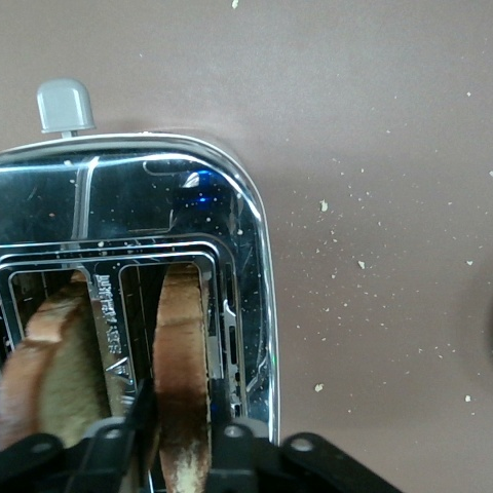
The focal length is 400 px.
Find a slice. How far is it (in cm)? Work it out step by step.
Pixel: (179, 346)
Edge pixels: (154, 380), (207, 377)
Size in pixels = sqrt((207 - 154)^2 + (380 - 377)^2) = 53 px
Real size ≈ 1.9 cm
Distance = focal length * real size / size in pixels = 400 * 1.9 / 53 = 14.3 cm
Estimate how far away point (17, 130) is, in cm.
33.5
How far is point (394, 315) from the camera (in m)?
0.374
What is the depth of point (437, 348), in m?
0.383
